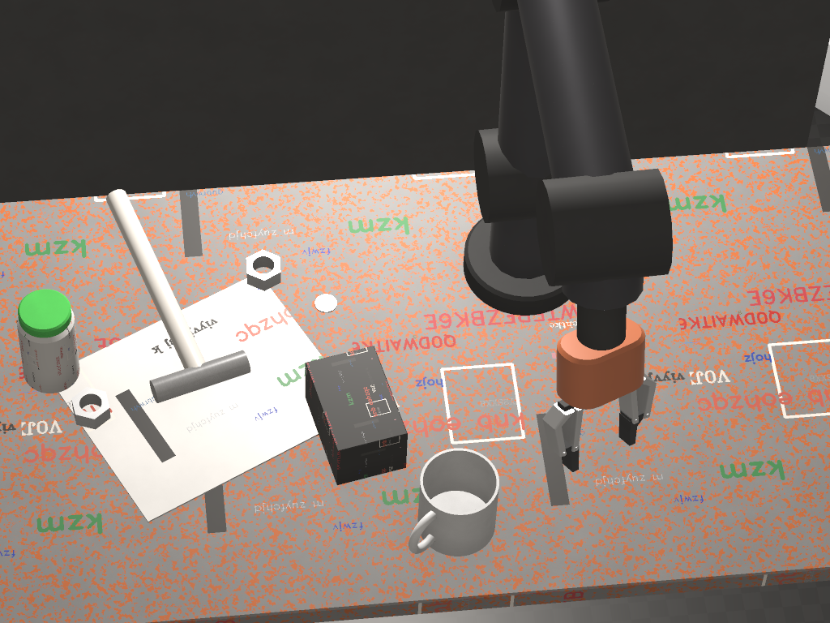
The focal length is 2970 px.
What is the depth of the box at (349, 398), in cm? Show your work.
Physical size ≈ 13.9 cm
Edge pixels: (334, 355), (377, 474)
Apparent size = √((377 − 334)² + (474 − 355)²) = 127 px
Distance = focal length × physical size ÷ apparent size = 2970 × 13.9 ÷ 127 = 325.1 cm
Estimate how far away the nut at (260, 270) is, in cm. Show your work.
Physical size ≈ 3.8 cm
Edge pixels: (246, 271), (279, 269)
Apparent size = √((279 − 246)² + (271 − 269)²) = 33 px
Distance = focal length × physical size ÷ apparent size = 2970 × 3.8 ÷ 33 = 342.0 cm
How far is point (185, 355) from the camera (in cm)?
331.5
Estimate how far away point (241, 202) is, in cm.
347.7
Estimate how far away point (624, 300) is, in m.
2.88
